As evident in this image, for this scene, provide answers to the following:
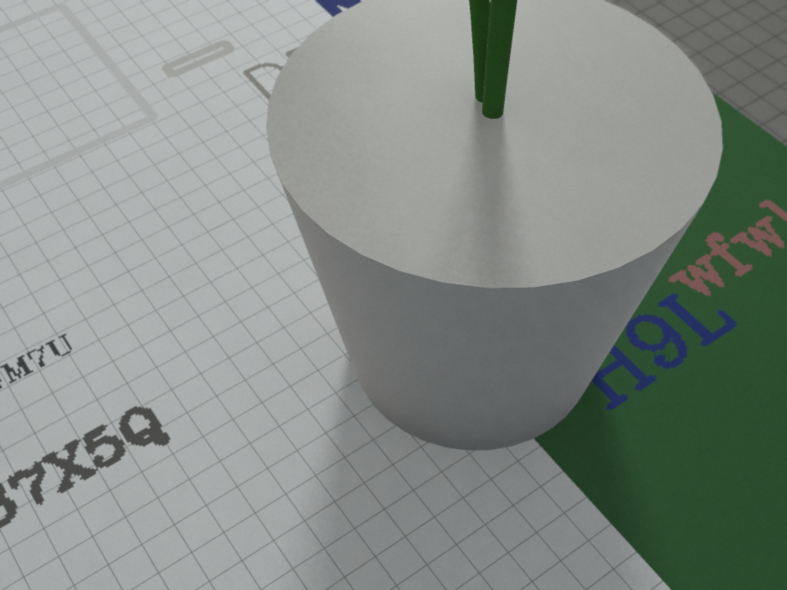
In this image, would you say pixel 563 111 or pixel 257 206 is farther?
pixel 257 206

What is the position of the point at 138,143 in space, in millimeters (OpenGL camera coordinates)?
(-78, 46, -306)

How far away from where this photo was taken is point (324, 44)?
0.687 ft

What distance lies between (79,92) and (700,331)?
0.668 feet

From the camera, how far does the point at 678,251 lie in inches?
10.93

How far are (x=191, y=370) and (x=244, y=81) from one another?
0.366 ft

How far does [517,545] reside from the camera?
225mm

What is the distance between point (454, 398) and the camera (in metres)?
0.213

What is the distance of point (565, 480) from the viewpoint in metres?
0.235

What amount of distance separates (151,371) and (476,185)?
11.2 cm

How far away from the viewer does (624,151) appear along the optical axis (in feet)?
0.621

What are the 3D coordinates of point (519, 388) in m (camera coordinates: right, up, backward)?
(0.026, -0.020, -0.209)

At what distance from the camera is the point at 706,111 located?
0.642 feet

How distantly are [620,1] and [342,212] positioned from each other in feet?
4.632

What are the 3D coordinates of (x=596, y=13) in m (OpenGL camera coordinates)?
(0.043, 0.060, -0.215)

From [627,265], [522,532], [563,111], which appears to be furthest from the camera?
[522,532]

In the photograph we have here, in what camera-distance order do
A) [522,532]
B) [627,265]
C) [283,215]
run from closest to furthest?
[627,265] < [522,532] < [283,215]

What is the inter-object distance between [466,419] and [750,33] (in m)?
1.369

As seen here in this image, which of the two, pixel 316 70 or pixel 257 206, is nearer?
pixel 316 70

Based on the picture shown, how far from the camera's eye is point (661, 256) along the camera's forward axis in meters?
0.183

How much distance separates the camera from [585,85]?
0.658ft

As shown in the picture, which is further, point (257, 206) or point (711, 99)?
point (257, 206)

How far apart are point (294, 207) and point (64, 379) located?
0.328ft
